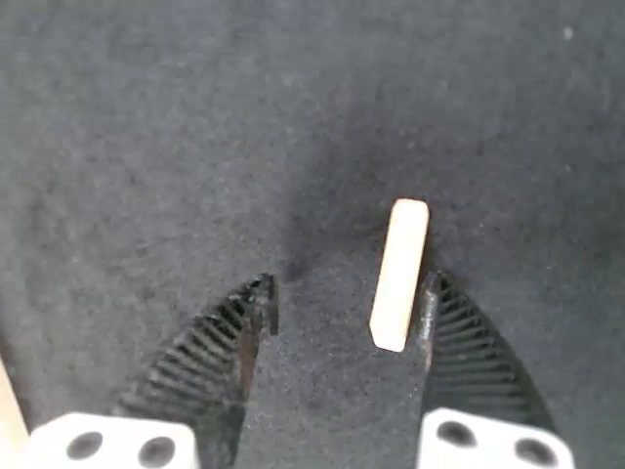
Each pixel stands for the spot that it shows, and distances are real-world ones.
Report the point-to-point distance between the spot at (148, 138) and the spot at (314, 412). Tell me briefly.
Just about 0.102m.
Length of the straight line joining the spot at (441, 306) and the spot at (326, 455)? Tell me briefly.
Around 0.084m.
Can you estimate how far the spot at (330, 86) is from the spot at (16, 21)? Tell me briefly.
About 0.075m.
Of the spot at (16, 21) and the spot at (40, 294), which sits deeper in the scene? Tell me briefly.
The spot at (40, 294) is more distant.
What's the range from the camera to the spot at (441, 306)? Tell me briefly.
The depth is 0.107m.
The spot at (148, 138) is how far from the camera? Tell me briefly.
Roughly 0.113m.
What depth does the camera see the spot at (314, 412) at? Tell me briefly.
That's 0.149m.
